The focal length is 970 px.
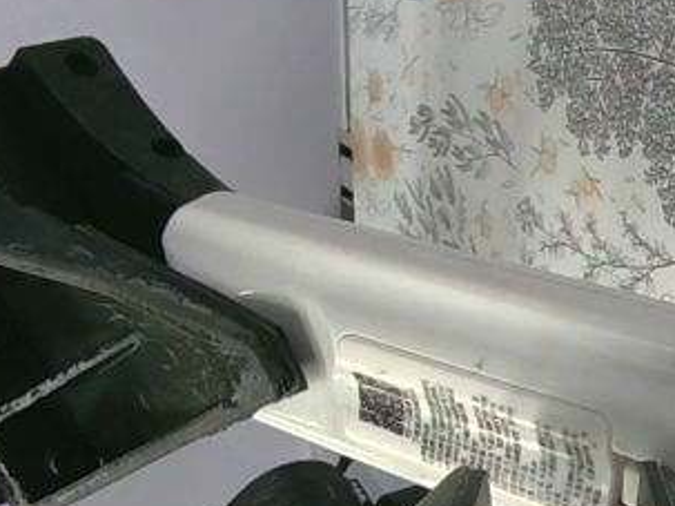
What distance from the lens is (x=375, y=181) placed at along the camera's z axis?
1.956 feet

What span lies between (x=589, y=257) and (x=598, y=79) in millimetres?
73

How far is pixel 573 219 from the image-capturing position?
40.3cm

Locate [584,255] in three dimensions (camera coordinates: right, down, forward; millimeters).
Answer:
(104, 0, 400)

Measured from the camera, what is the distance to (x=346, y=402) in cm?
18.6

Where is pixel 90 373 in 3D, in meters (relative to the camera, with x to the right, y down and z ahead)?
(-0.050, 0.026, 0.218)

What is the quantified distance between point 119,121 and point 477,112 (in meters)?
0.24

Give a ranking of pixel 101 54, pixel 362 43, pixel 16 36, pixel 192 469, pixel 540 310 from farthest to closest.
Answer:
pixel 192 469
pixel 16 36
pixel 362 43
pixel 101 54
pixel 540 310

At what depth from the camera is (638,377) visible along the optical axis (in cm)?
14.4

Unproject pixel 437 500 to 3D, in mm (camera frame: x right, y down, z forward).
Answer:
(13, 33, 126)

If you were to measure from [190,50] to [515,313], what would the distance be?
0.54 meters

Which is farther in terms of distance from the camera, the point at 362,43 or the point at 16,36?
the point at 16,36

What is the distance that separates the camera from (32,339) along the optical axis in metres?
0.23

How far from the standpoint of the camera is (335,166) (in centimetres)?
72.8

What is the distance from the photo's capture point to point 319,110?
0.71m

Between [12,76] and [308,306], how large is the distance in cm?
11.8

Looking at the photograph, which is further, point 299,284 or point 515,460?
point 299,284

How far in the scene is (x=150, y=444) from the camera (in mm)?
211

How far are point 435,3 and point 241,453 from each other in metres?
0.43

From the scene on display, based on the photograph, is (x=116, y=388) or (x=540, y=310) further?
(x=116, y=388)

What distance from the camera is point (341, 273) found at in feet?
0.59

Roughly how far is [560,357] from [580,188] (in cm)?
25.4

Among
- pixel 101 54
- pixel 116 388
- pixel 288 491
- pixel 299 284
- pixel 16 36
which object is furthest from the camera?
pixel 16 36
